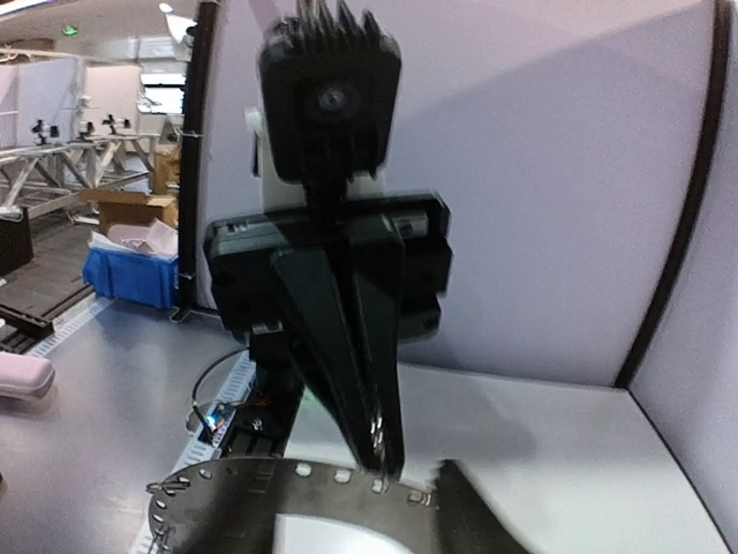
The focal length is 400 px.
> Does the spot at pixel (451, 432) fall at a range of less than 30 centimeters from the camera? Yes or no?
no
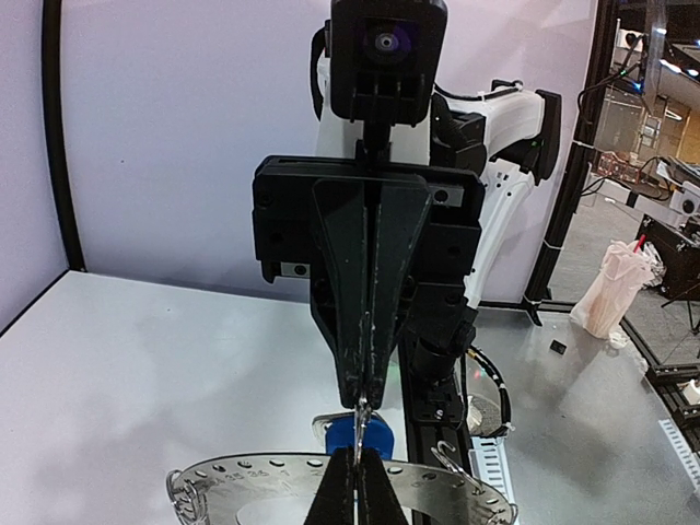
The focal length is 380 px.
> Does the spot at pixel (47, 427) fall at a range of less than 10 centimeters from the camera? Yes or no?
no
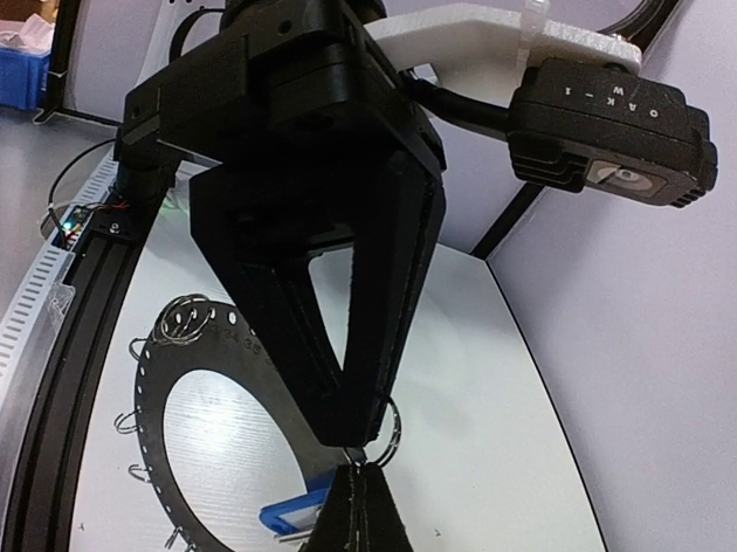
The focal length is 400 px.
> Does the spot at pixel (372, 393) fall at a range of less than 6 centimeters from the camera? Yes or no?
no
